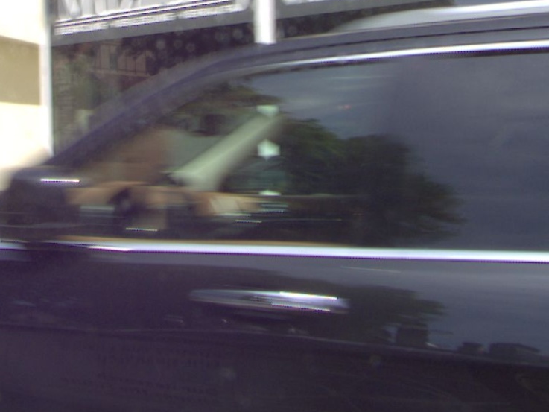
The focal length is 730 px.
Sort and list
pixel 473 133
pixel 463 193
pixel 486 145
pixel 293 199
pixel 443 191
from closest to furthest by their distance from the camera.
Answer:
pixel 443 191 < pixel 473 133 < pixel 486 145 < pixel 463 193 < pixel 293 199

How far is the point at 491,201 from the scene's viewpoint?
67.4 inches

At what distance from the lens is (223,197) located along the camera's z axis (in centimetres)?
342

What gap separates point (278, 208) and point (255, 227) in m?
0.13

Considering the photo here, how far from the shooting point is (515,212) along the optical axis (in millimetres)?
3018

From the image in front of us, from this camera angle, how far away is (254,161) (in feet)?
10.6

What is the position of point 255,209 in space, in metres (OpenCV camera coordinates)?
(-0.09, 0.02, 3.35)

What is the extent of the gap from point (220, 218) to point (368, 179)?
155 centimetres

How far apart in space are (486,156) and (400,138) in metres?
0.24

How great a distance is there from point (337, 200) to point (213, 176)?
21.1 inches

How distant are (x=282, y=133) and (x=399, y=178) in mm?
1608

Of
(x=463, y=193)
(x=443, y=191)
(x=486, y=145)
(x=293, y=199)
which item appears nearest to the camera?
(x=443, y=191)

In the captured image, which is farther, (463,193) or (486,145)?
(463,193)

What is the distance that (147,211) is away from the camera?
2319 mm

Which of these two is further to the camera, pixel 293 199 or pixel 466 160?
pixel 293 199

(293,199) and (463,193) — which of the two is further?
(293,199)

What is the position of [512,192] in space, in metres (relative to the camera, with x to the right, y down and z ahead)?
(0.45, -0.03, 1.59)

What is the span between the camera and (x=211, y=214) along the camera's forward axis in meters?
2.98

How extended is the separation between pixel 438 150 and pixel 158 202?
1131 millimetres

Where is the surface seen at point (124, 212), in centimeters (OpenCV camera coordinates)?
(-48, 2, 234)

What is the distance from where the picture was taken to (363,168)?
5.49ft

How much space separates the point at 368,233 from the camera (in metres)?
3.35

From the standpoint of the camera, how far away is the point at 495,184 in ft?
5.57
